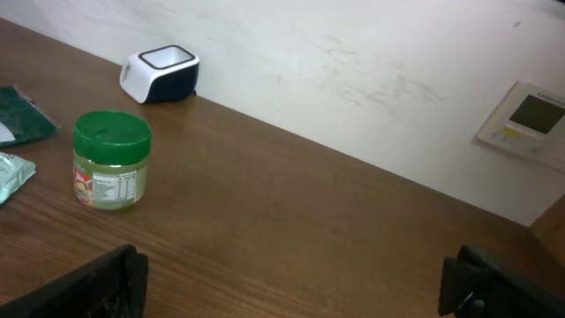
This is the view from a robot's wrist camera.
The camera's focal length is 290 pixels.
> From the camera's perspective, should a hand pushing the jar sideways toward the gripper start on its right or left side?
left
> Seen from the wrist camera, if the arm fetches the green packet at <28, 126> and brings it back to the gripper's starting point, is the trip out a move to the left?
yes
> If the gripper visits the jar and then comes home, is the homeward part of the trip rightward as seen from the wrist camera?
yes
